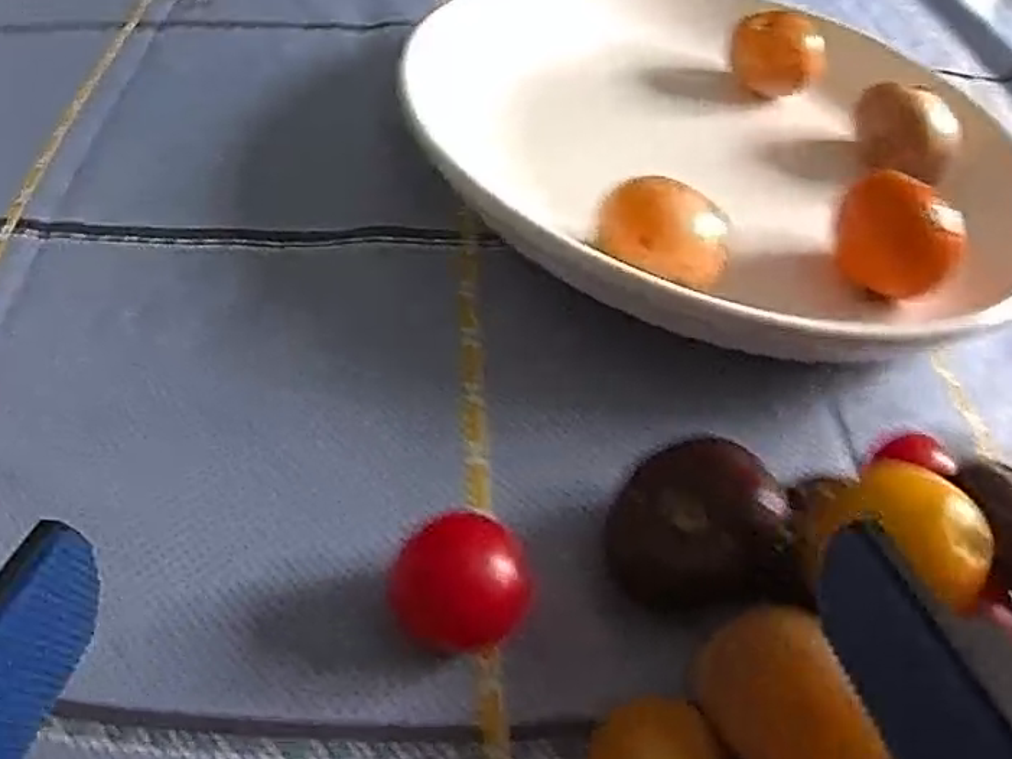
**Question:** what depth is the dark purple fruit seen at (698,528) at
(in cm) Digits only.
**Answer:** 18.6

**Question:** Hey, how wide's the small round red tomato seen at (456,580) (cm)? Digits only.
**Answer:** 2.9

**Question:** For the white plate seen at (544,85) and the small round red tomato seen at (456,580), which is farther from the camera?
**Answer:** white plate

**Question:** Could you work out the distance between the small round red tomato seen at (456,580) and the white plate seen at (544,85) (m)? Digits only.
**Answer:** 0.241

